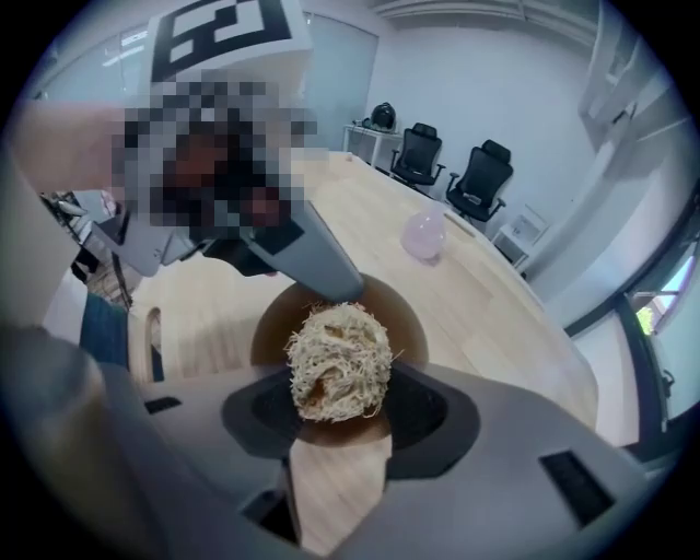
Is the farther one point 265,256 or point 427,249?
point 427,249

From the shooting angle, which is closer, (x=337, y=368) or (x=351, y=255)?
(x=337, y=368)

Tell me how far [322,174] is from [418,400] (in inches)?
23.01

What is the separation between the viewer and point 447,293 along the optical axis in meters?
0.239

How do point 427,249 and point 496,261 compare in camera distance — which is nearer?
point 427,249

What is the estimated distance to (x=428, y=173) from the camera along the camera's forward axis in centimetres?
178.1

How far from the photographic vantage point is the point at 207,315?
16.6 centimetres

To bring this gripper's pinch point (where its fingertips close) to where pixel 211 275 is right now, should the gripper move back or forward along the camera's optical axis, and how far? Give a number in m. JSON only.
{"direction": "forward", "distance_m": 0.096}

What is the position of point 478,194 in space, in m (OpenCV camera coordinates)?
(1.438, -0.936, 1.457)

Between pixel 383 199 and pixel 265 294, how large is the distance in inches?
14.65

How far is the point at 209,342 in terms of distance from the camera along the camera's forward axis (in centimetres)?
14.8

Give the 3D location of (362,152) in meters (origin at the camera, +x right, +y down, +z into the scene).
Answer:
(0.199, -1.974, 2.238)

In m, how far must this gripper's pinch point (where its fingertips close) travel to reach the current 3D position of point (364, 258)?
0.178

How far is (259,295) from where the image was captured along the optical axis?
0.196 meters

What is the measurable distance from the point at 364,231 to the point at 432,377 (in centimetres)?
27.7

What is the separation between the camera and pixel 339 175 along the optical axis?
1.610 feet

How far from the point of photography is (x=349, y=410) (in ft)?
0.226

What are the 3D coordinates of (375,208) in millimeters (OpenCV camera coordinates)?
(61, -165, 374)

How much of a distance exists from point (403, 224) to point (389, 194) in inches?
6.36

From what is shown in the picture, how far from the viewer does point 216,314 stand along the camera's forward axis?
0.556 ft

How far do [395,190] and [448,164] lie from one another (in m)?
2.018

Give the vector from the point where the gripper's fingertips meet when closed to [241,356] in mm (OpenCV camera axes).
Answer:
(-109, 31, 42)

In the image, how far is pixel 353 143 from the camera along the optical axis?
2248mm

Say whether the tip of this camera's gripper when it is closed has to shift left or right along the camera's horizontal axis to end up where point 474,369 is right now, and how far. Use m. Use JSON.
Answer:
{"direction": "right", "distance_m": 0.166}

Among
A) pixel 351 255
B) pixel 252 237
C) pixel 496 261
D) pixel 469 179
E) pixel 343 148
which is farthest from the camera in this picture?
pixel 343 148

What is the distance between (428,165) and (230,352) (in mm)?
2464

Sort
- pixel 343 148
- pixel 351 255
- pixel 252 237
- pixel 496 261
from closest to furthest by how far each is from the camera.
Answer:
pixel 252 237, pixel 351 255, pixel 496 261, pixel 343 148
